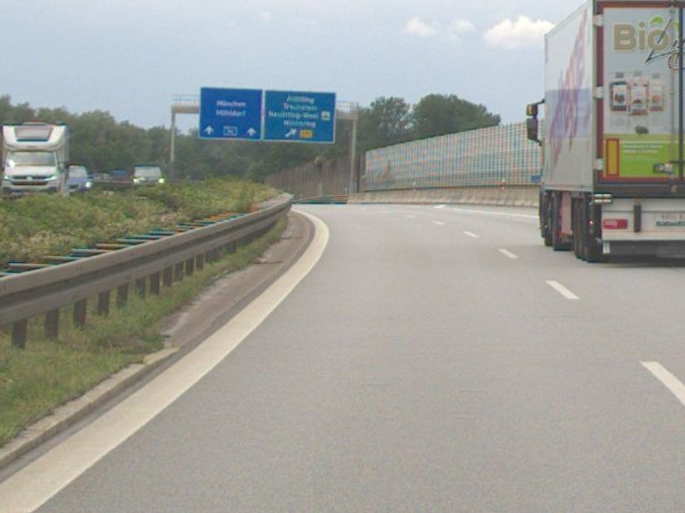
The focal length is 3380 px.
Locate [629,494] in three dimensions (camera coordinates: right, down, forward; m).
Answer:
(1.31, 1.09, 15.44)

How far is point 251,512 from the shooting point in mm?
14666

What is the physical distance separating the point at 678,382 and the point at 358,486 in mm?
7652

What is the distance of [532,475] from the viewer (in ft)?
54.3

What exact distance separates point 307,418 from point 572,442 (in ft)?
7.29

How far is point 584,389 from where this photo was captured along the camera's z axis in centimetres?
2287

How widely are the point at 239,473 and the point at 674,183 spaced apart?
32.2 meters

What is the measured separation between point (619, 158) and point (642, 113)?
73 centimetres

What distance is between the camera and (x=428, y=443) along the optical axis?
1819cm

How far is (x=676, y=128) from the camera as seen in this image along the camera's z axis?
4844 cm

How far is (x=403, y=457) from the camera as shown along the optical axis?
17.5 meters

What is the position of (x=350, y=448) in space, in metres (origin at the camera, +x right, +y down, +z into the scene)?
(0.04, 1.02, 18.03)

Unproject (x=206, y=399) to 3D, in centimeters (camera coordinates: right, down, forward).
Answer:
(-87, 91, 2185)

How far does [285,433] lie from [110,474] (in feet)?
8.53

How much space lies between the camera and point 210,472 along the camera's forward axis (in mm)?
16606

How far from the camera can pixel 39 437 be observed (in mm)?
17283

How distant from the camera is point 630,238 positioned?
167 feet
